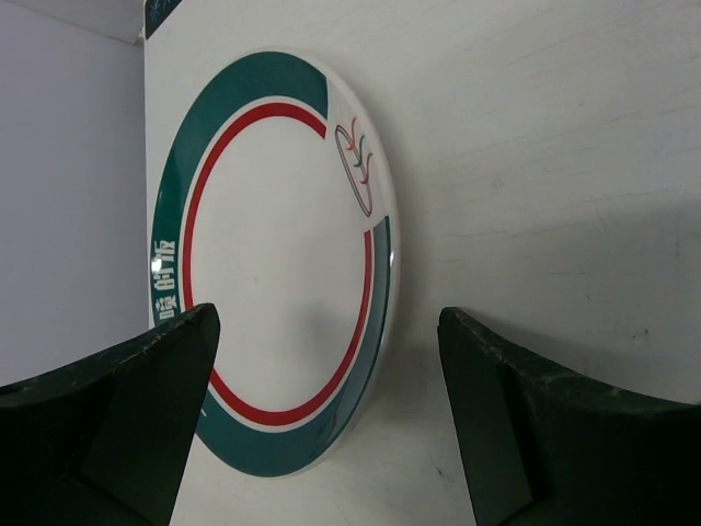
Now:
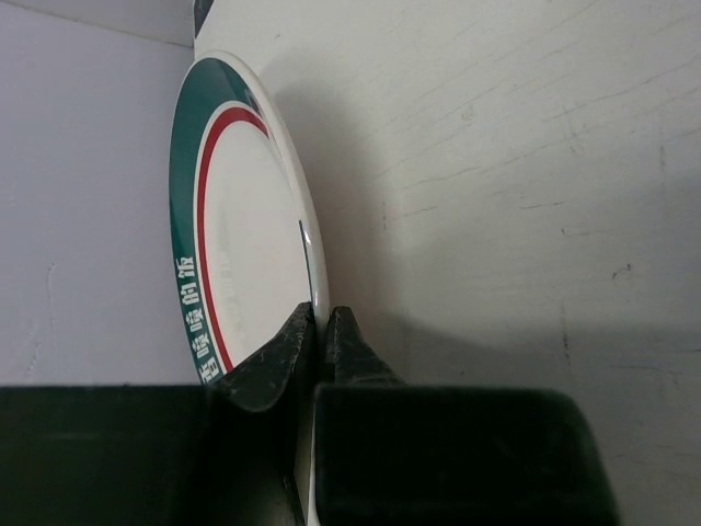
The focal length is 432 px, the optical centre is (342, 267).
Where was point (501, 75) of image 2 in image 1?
[531, 156]
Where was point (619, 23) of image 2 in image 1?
[642, 138]
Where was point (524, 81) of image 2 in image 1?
[554, 166]
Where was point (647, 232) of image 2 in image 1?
[663, 306]
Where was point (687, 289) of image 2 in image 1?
[695, 354]
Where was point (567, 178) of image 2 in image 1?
[593, 253]
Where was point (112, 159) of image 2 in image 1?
[44, 160]
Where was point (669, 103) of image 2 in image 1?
[684, 210]
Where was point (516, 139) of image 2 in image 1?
[545, 214]
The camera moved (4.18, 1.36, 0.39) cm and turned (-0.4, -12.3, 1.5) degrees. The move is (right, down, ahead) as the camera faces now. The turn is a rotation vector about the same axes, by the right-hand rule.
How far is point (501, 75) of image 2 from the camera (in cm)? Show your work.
Match in image 1: (531, 156)
Lens distortion: small
Without the rotation = (531, 156) rotated by (0.4, 12.3, -1.5) degrees = (652, 131)
Parallax in x = 652 - 501 = 151 px
Pixels from centre = 652 - 342 = 310 px
Depth = (focal length · move right - pixels from centre · move ahead) / parallax = (432 · 4.18 - 310 · 0.39) / 151 = (1805.76 - 120.9) / 151 = 1684.86 / 151 = 11.2 cm
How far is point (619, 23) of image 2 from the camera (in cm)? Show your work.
Match in image 1: (642, 138)
Lens distortion: small
Without the rotation = (642, 138) rotated by (0.4, 12.3, -1.5) degrees = (803, 97)
Parallax in x = 803 - 619 = 184 px
Pixels from centre = 803 - 342 = 461 px
Depth = (focal length · move right - pixels from centre · move ahead) / parallax = (432 · 4.18 - 461 · 0.39) / 184 = (1805.76 - 179.79) / 184 = 1625.97 / 184 = 8.8 cm
